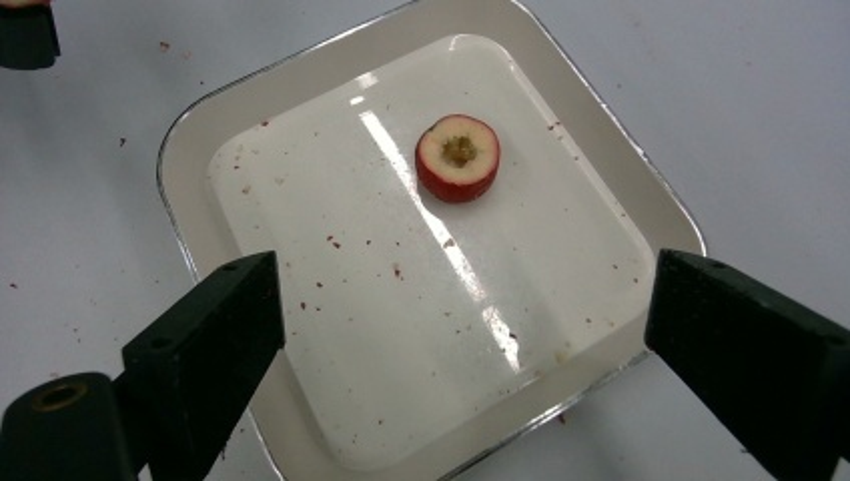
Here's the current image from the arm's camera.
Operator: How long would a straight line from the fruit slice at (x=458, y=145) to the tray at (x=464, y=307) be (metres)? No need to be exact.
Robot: 0.06 metres.
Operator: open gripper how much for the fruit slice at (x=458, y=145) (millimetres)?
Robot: 27 millimetres.
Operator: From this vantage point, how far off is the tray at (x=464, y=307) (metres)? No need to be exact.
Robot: 0.15 metres.
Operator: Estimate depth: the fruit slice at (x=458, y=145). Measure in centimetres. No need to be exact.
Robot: 15 centimetres.
